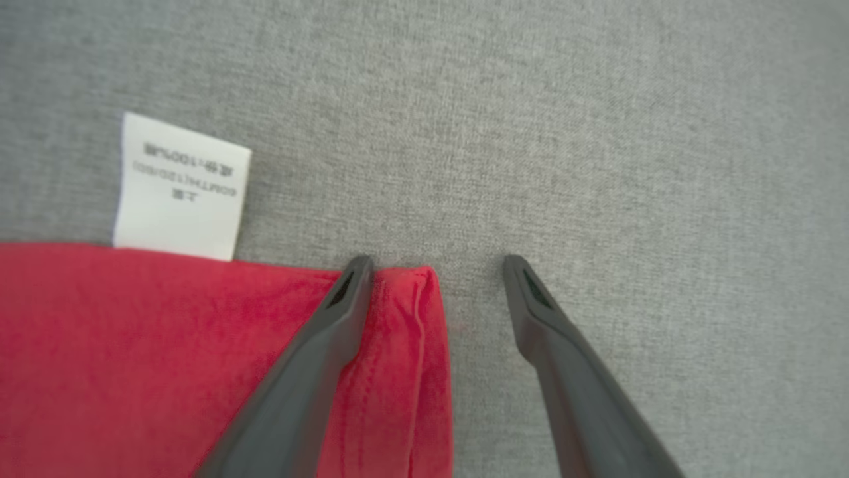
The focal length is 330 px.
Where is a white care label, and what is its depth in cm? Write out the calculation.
Location: (179, 186)
Edge pixels: (120, 178), (245, 194)
Apparent size = √((245 - 120)² + (194 - 178)²) = 126 px
Physical size ≈ 2.9 cm
Depth = focal length · physical size / apparent size = 330 · 2.9 / 126 = 7.6 cm
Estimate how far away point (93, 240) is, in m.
0.08
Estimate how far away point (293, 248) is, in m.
0.09
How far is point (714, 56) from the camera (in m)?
0.13
